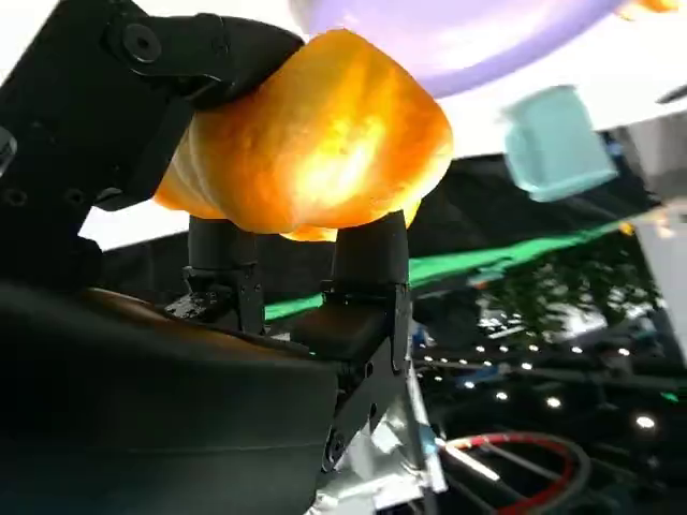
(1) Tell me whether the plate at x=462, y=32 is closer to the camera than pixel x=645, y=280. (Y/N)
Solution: Y.
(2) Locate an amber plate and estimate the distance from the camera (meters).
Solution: Amber plate not visible.
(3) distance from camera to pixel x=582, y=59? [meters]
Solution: 0.36
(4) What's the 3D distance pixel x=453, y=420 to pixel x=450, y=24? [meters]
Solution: 4.84
